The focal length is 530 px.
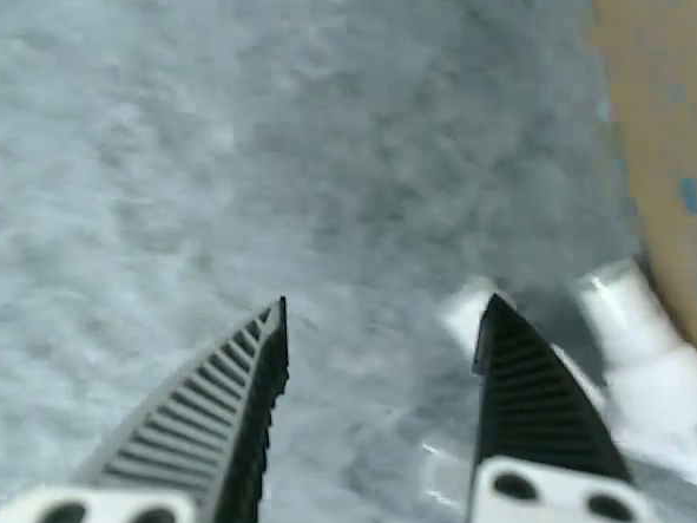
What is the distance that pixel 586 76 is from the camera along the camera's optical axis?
132 millimetres

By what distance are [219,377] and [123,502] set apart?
0.033m

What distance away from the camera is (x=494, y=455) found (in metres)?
0.084

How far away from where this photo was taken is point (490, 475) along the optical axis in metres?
0.077

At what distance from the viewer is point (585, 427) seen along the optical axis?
0.290 ft

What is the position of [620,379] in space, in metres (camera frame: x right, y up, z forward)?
(0.070, -0.030, 0.137)

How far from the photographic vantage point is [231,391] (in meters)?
0.100

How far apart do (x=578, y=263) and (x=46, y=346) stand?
0.488 ft

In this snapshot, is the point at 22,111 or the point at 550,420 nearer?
the point at 550,420

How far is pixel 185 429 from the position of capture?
0.090 metres

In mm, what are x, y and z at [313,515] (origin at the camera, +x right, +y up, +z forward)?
(-11, -77, 162)

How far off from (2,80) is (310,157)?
80 millimetres

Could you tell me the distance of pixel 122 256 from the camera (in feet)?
0.471

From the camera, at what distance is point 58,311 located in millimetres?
147

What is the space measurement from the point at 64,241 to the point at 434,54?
0.108 m

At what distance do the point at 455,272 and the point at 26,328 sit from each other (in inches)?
4.73

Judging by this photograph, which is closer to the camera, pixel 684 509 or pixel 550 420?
pixel 550 420

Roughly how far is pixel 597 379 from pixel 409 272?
6.1 centimetres

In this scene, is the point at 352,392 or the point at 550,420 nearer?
the point at 550,420

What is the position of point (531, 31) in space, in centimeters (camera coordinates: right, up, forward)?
(4.5, 5.6, 13.1)

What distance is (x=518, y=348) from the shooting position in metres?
0.109
